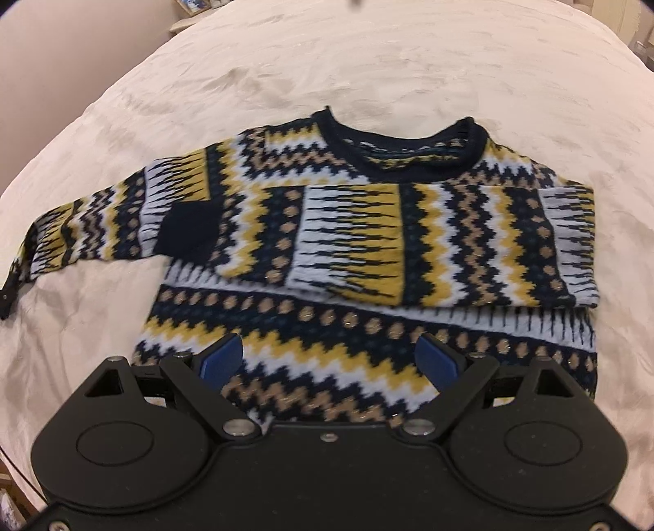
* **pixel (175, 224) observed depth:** 0.281 meters.
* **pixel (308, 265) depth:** 0.248 meters.
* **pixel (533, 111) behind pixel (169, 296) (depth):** 0.079 meters.
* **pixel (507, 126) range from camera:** 0.308 meters.
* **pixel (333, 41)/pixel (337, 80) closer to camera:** Pixel (337, 80).
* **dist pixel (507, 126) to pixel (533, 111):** 0.085 meters.
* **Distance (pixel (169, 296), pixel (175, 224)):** 0.078 meters.
